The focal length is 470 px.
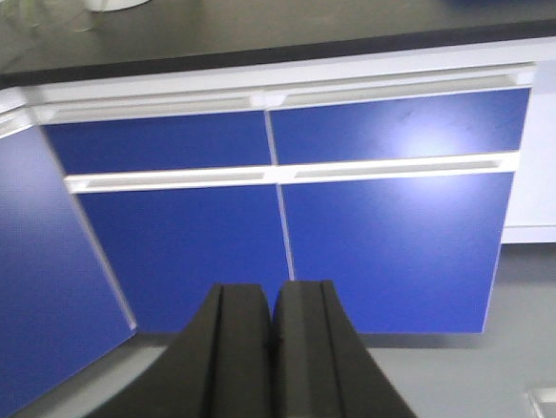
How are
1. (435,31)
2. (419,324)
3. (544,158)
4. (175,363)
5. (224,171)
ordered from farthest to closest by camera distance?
(544,158), (419,324), (224,171), (435,31), (175,363)

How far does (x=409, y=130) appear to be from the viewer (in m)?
0.743

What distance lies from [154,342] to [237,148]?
66.6cm

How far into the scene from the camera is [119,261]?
1002 mm

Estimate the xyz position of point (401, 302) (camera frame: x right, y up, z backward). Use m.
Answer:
(0.261, -0.196, -1.001)

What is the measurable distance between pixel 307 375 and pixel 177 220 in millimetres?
852

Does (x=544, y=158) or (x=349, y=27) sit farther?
(x=544, y=158)

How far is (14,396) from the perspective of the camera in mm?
991

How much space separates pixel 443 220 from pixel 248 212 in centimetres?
35.5

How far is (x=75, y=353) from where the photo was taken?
3.476ft

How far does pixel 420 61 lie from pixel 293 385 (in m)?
0.651

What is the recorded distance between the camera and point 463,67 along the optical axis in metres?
0.666

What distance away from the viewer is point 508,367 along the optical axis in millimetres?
1057

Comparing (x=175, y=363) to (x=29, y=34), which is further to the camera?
(x=29, y=34)

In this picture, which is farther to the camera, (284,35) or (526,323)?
(526,323)

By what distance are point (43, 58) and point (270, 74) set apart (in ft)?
1.214

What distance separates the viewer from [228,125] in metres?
0.770

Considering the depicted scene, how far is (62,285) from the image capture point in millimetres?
964

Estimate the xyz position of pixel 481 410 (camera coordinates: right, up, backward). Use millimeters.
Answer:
(418, -415, -992)

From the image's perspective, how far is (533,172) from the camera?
115.8 cm

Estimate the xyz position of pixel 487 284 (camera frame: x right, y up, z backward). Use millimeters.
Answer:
(415, -150, -947)

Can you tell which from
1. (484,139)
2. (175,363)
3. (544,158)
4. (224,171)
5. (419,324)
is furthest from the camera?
(544,158)
